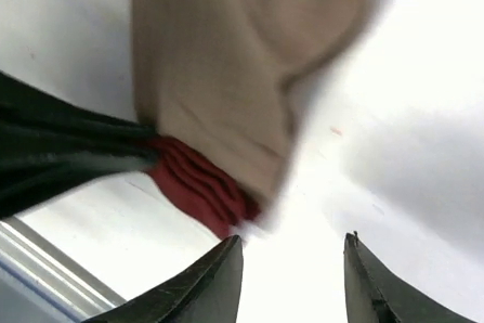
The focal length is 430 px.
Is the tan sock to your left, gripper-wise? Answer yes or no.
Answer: yes
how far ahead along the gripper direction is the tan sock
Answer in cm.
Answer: 7.1 centimetres
